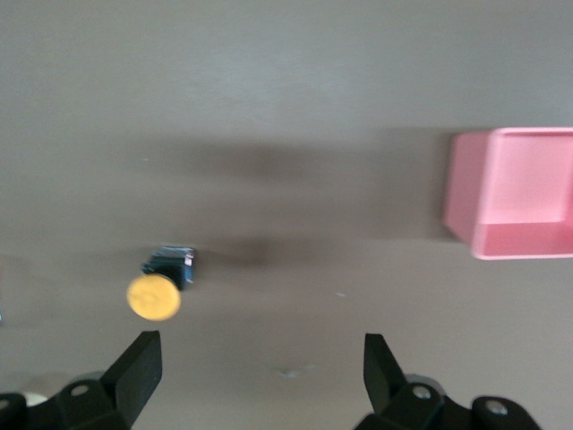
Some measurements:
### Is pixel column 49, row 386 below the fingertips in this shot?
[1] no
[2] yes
[2] yes

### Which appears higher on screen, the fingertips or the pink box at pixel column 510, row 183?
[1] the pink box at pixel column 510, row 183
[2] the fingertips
[1] the pink box at pixel column 510, row 183

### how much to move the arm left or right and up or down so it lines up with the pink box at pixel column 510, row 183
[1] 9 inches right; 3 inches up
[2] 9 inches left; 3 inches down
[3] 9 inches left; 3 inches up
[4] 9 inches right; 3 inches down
[1] 9 inches right; 3 inches up

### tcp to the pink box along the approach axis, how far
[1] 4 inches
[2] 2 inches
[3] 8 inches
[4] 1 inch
[3] 8 inches

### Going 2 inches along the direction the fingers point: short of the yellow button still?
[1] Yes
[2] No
[1] Yes

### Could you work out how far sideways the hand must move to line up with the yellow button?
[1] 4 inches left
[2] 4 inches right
[1] 4 inches left

